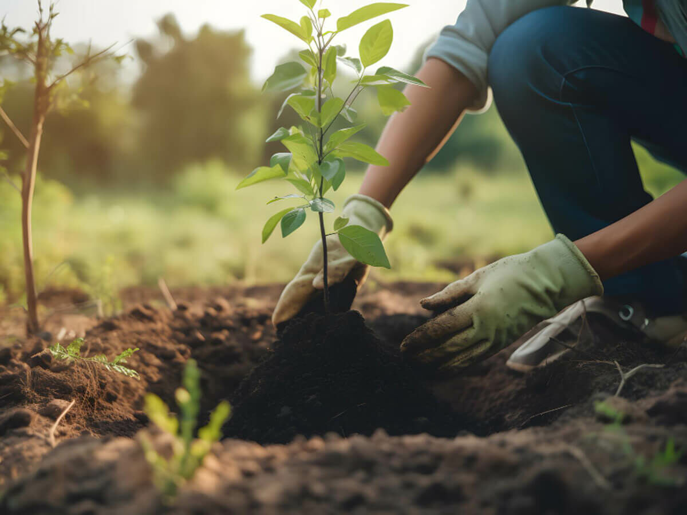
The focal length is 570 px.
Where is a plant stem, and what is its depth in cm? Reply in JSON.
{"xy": [32, 171], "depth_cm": 90.7}
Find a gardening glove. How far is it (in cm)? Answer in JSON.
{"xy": [501, 304], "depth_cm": 76.7}
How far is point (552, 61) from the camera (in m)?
0.911
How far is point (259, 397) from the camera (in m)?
0.758
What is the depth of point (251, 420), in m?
0.740
